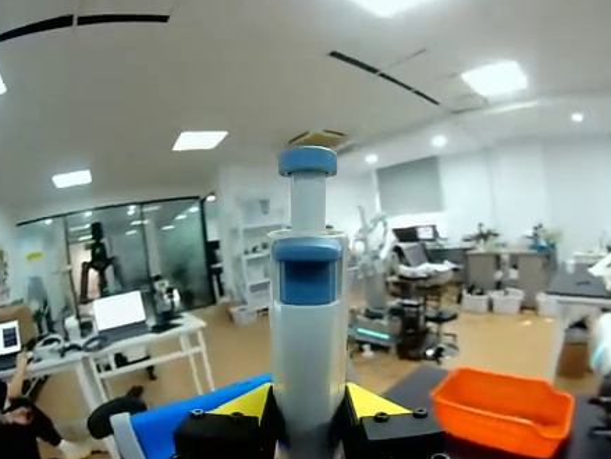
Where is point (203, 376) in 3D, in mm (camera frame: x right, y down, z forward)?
(-983, 1370, 2448)

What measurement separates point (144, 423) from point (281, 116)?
3.456 metres

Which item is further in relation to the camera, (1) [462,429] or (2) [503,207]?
(2) [503,207]

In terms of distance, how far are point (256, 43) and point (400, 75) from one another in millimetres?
1396

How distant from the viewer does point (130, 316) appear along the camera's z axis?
64.37 inches

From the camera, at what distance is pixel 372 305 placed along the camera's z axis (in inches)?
114.75

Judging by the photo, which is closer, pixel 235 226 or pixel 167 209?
pixel 235 226

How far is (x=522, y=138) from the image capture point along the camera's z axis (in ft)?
12.718

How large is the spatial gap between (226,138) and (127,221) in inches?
111.83

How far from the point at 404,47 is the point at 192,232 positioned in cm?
509.7

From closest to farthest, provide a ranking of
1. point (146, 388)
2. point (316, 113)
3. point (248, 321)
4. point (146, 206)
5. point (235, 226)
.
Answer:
point (146, 388) < point (316, 113) < point (248, 321) < point (235, 226) < point (146, 206)

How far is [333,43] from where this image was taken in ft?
6.445

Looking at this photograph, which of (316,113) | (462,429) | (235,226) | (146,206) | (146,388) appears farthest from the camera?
(146,206)

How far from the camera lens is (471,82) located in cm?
240.1

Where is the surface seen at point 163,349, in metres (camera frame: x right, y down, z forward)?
(-1.793, 1.446, 3.167)

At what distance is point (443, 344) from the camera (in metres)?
2.466

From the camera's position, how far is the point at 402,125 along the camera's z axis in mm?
3912

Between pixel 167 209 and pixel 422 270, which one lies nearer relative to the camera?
pixel 422 270

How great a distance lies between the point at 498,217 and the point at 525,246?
48.38 inches

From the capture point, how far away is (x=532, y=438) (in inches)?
11.38

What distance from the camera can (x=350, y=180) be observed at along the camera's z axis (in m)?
6.267

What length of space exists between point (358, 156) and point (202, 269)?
374.7 centimetres

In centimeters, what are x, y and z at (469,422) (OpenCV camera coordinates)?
(30.6, 33.9, 39.4)
